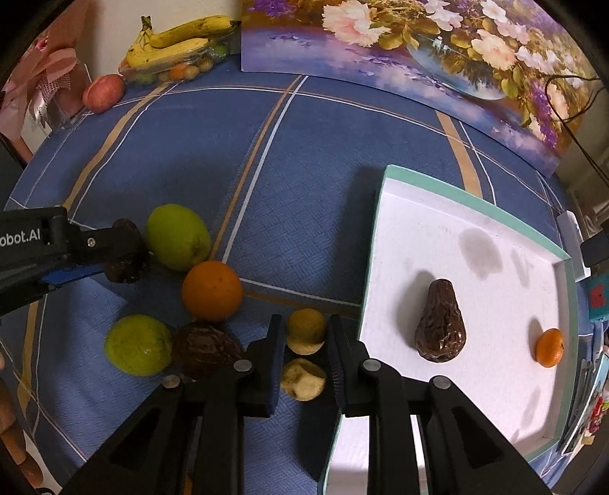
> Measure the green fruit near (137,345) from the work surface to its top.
3.3cm
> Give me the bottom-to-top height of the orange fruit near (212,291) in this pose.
2.7cm
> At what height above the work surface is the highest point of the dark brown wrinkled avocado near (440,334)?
3.2cm
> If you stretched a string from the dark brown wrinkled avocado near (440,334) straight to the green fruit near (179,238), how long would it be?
16.1cm
